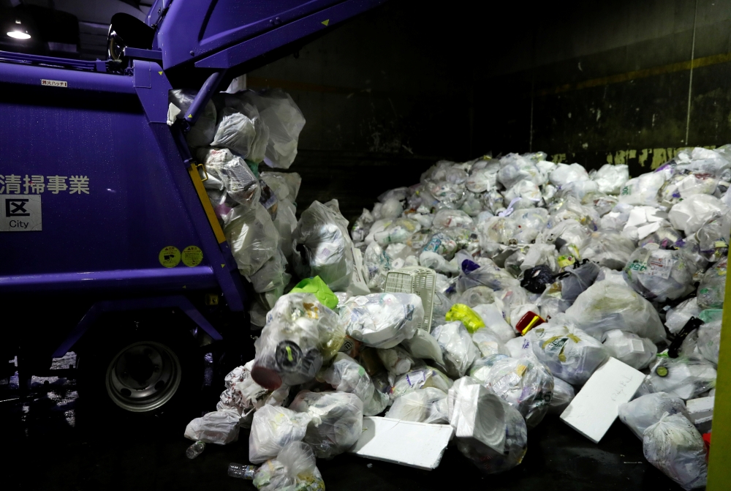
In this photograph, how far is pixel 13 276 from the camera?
8.16ft

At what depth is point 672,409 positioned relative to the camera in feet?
8.69

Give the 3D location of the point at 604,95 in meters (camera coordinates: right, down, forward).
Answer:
(2.87, -1.80, 6.11)

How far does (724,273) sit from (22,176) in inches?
164

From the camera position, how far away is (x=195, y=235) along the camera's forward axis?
2.76m

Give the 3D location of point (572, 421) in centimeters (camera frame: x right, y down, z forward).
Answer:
(113, 96, 279)

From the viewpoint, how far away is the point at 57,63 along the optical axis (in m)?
2.64

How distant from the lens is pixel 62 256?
255cm

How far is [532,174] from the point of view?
238 inches

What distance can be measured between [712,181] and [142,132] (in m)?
4.55

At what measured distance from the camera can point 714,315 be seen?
3.30 metres

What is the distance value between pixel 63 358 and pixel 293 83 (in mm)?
4500

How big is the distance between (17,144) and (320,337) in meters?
1.73

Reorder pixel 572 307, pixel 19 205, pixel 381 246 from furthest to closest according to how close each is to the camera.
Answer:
1. pixel 381 246
2. pixel 572 307
3. pixel 19 205

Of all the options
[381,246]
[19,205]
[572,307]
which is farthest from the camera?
[381,246]

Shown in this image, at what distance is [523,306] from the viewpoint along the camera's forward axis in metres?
3.93

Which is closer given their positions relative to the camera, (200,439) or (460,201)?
(200,439)

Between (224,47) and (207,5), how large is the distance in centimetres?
22

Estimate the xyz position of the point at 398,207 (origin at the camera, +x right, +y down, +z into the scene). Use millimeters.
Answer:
(438, -511, 6852)

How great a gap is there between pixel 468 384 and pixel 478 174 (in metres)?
4.31

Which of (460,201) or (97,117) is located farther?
(460,201)

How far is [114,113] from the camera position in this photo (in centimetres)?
257

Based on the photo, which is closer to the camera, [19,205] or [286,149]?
[19,205]
